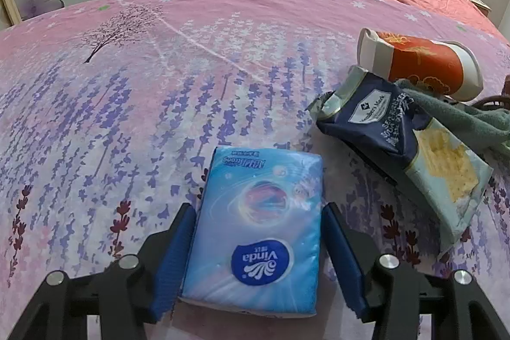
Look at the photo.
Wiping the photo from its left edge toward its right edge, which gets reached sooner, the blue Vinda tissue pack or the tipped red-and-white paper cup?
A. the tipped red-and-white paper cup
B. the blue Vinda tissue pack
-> B
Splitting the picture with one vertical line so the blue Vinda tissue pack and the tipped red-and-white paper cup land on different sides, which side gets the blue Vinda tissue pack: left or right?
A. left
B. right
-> A
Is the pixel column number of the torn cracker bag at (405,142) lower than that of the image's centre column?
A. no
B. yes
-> A
